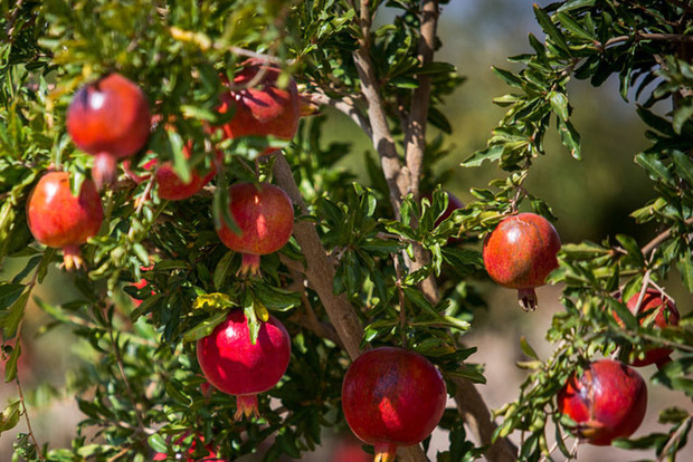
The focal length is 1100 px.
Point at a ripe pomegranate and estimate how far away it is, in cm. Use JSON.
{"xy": [108, 123], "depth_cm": 91.7}
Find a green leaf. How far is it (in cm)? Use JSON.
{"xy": [205, 327], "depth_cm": 117.7}
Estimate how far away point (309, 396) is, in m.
1.536
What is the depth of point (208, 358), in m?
1.184
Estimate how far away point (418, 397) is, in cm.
117.8
